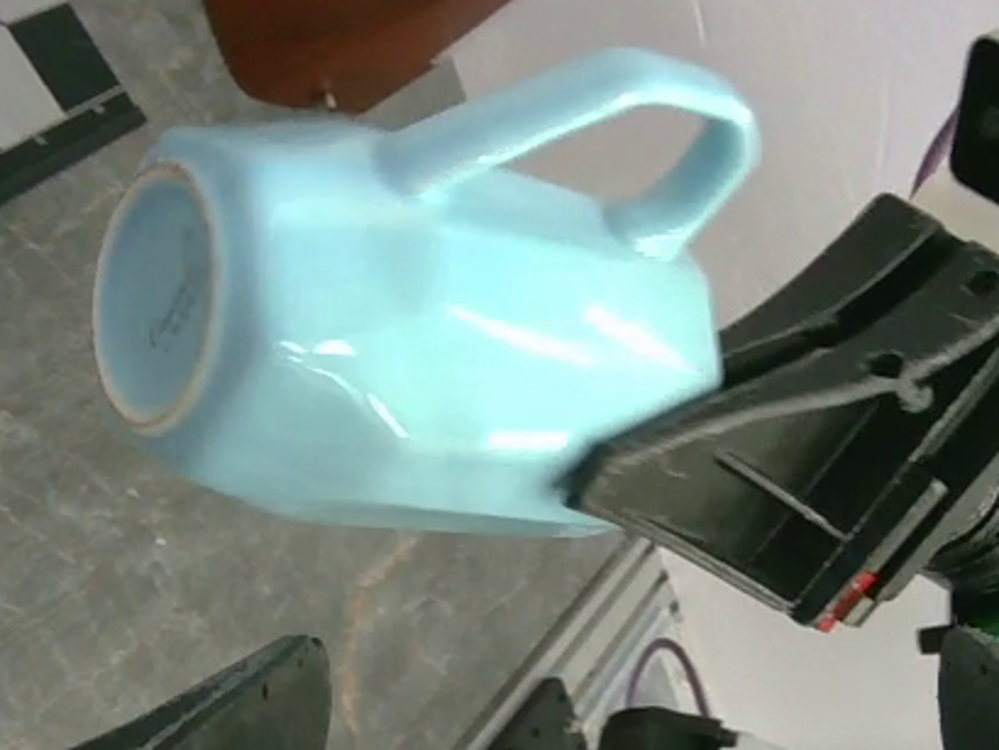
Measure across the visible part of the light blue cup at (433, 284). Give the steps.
Real span ≈ 12.1 cm
Opposite edges: (98, 265), (708, 300)
Apparent span = √((708 - 98)² + (300 - 265)²) = 611 px
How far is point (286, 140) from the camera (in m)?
0.18
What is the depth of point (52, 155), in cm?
39.8
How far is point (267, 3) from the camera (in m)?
0.52
